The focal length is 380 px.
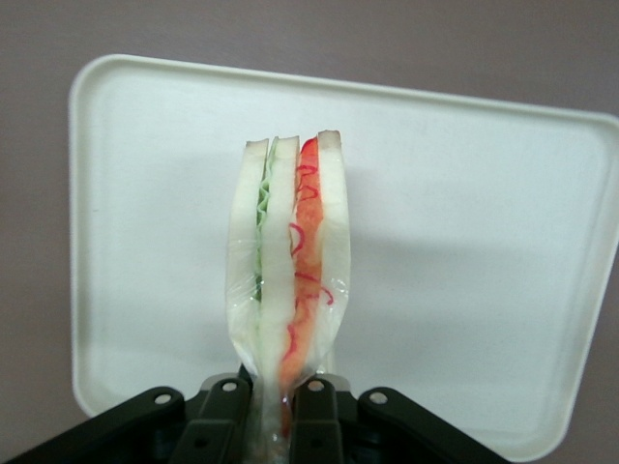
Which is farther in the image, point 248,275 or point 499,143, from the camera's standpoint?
point 499,143

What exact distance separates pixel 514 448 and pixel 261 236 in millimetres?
298

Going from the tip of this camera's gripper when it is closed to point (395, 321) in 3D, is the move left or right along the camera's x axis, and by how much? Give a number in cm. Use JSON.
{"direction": "right", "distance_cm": 7.4}

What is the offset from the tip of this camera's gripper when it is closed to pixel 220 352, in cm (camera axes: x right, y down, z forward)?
(-5.7, 3.4, 11.8)

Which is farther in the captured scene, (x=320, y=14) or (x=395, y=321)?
(x=395, y=321)

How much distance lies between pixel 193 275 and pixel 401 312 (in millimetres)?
155

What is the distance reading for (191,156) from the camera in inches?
10.01

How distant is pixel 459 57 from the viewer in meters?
0.248

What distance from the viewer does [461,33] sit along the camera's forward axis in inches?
9.64

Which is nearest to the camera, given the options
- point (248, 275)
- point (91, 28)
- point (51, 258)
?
point (248, 275)

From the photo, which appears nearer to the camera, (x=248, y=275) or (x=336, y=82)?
(x=248, y=275)

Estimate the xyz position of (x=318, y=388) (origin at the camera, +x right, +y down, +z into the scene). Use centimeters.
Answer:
(0.2, 4.7, 11.6)

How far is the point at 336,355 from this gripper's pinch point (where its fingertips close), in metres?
0.129

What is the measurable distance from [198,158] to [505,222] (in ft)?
0.725

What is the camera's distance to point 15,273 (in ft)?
0.887

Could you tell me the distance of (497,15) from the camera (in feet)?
0.798

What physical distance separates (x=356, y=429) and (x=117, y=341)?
23.5cm

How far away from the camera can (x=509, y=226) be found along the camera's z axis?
0.269m

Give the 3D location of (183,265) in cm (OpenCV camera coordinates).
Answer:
(-9.2, 2.0, 26.9)

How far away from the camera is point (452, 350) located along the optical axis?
0.939ft

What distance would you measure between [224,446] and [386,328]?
0.212 metres

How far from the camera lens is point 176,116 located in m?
0.249

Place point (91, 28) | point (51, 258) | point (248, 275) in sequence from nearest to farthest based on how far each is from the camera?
1. point (248, 275)
2. point (91, 28)
3. point (51, 258)

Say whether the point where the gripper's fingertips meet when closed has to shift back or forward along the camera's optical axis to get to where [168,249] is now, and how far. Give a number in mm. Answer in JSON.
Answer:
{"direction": "forward", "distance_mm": 103}

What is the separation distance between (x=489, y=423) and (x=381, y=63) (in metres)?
0.287

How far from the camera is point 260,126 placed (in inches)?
9.91

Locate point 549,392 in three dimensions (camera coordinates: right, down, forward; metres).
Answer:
(0.188, 0.123, 0.294)
